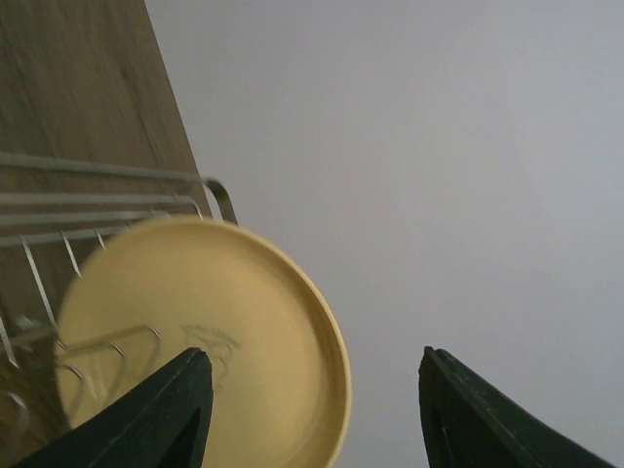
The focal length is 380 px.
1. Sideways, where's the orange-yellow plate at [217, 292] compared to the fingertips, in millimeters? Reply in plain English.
To be in line with the orange-yellow plate at [217, 292], the fingertips should slide 64 mm to the left.
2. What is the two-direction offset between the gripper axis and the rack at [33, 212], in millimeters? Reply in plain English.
To line the gripper up with the rack at [33, 212] in its own frame, it should move 216 mm to the left and 35 mm down.
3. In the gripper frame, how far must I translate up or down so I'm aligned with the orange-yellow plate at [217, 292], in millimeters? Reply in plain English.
For the arm to point straight at the orange-yellow plate at [217, 292], its up/down shift in the end effector's frame is 69 mm down.
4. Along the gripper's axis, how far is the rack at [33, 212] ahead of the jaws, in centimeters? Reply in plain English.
Along the gripper's pointing direction, the rack at [33, 212] lies ahead of the fingertips by 19.4 cm.
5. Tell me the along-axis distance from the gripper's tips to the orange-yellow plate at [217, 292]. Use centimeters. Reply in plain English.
The forward distance from the fingertips along the tool axis to the orange-yellow plate at [217, 292] is 13.8 cm.
